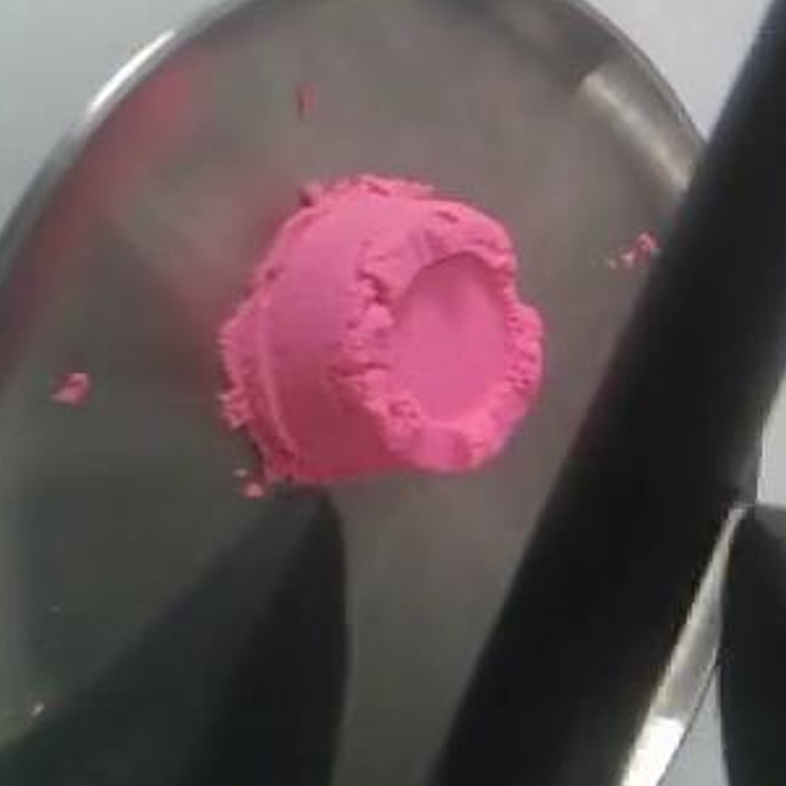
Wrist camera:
1. Ranking the pink dough located at (385, 345) and the round steel plate located at (447, 71) by distance from the camera, which comes out farther?
the round steel plate
2. Width of the pink dough located at (385, 345) please.
8.0 cm
